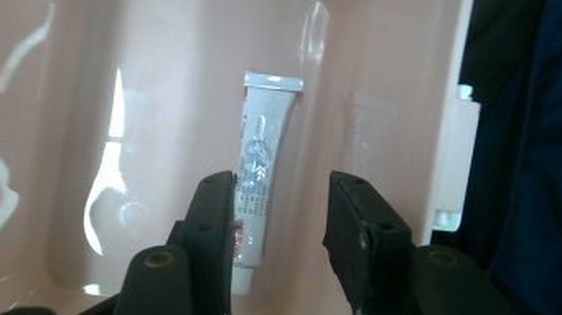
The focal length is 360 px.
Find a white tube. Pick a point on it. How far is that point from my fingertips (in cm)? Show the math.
Where the fingertips would meet: at (279, 184), depth ~ 11.2 cm
White tube: at (272, 89), depth ~ 22.1 cm
Forward = object depth - fingertip depth = 22.1 - 11.2 = 10.9 cm
Right of the fingertips ~ 0.6 cm
Down from the fingertips ~ -5.7 cm
Total distance = sqrt(forward**2 + right**2 + down**2) = sqrt(10.9**2 + 0.6**2 + (-5.7)**2) = 12.3 cm
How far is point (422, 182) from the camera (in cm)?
10.5
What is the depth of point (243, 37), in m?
0.22
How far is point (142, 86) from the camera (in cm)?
21.7
